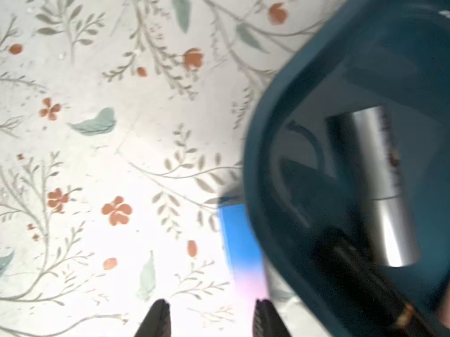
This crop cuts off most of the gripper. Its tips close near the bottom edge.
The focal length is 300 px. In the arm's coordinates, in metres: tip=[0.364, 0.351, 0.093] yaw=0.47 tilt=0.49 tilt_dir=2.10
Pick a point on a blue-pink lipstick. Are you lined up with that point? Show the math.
Blue-pink lipstick: pixel (242, 250)
Going straight down, the gripper lands at: (222, 255)
Error right in the image ≈ 0.010 m
Error up in the image ≈ 0.003 m
Image right, in the arm's axes = (cos(yaw), sin(yaw)) = (cos(0.47), sin(0.47)) = (0.892, 0.453)
Image up, in the arm's axes = (-sin(yaw), cos(yaw)) = (-0.453, 0.892)
Move = error right × image right + error up × image up = 0.010 × (0.892, 0.453) + 0.003 × (-0.453, 0.892) = (0.008, 0.007) m
Goal = tip + move = (0.364, 0.351) + (0.008, 0.007) = (0.372, 0.358) m
Length of the move = √(0.008² + 0.007²) = 0.011 m
Lined up (within 0.02 m)? 0.011 < 0.02, so yes
